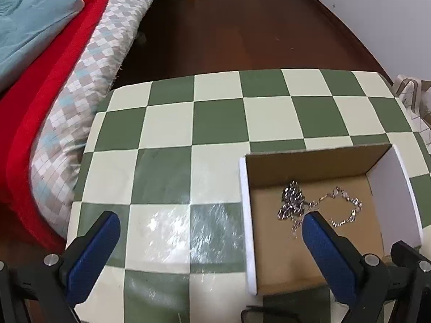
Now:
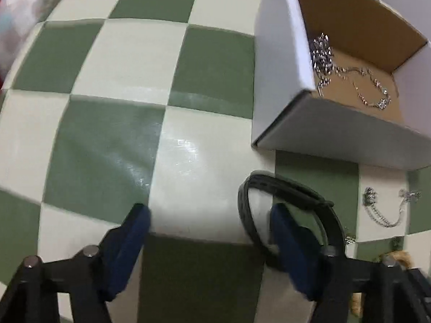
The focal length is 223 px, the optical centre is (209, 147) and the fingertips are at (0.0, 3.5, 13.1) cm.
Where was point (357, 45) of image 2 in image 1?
[325, 174]
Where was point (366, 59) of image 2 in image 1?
[338, 176]
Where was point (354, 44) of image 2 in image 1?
[324, 171]
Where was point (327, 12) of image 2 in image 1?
[291, 169]
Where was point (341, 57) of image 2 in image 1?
[314, 189]
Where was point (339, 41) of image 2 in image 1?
[309, 178]
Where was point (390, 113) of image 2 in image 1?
[362, 219]
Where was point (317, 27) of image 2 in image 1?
[286, 178]
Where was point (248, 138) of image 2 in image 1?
[244, 287]
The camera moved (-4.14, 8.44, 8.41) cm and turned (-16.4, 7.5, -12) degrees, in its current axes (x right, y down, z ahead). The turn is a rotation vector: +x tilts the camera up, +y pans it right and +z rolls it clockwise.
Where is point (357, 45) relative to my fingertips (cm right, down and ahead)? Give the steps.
Same point in image 1: (325, 174)
Lens distortion: too large to triangulate
Depth ≈ 16.2 cm
Right of the camera ≈ 14.2 cm
Down from the camera ≈ -9.9 cm
Offset = (right, down, depth) - fingertips = (14.2, -9.9, 16.2) - (0.0, 3.5, 13.1) = (14.2, -13.4, 3.1) cm
Would the fingertips close on that exact spot? no
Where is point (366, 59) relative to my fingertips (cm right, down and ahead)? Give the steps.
Same point in image 1: (338, 176)
Lens distortion: too large to triangulate
Depth ≈ 17.4 cm
Right of the camera ≈ 16.1 cm
Down from the camera ≈ -9.1 cm
Offset = (right, down, depth) - fingertips = (16.1, -9.1, 17.4) - (0.0, 3.5, 13.1) = (16.1, -12.6, 4.3) cm
Would the fingertips close on that exact spot? no
